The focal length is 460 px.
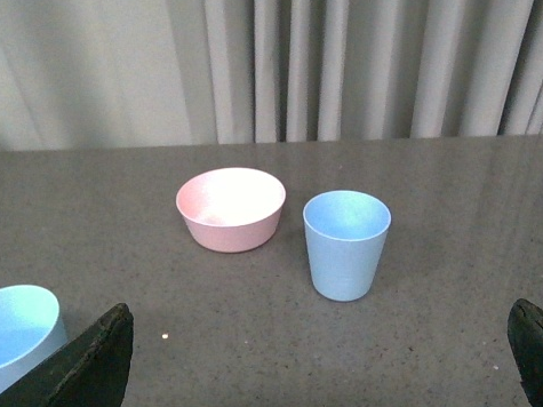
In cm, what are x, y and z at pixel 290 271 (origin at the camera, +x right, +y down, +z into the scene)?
(2.0, 7.0, 46.6)

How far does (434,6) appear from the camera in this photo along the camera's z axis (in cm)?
62.8

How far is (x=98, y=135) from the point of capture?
746 mm

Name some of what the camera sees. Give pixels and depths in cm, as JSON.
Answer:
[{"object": "pale pleated curtain", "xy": [293, 37], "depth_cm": 64.1}]

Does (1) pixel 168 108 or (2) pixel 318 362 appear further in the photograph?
(1) pixel 168 108

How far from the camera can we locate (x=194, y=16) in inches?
25.03

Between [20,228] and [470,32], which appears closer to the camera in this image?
[20,228]

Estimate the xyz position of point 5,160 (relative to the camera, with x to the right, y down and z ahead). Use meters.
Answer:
(-0.408, -0.066, 0.703)

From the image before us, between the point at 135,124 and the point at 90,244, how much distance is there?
27.6cm

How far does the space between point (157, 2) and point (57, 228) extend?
32.8 centimetres

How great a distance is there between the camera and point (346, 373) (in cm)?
35.8

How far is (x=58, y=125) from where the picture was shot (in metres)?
0.730

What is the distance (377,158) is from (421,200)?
0.419 feet

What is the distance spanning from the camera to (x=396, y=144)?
726 mm

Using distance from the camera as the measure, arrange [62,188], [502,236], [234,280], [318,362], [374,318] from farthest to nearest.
1. [62,188]
2. [502,236]
3. [234,280]
4. [374,318]
5. [318,362]

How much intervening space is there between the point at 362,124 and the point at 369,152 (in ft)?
0.201

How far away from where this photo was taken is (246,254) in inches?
19.39

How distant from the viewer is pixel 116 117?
727 millimetres
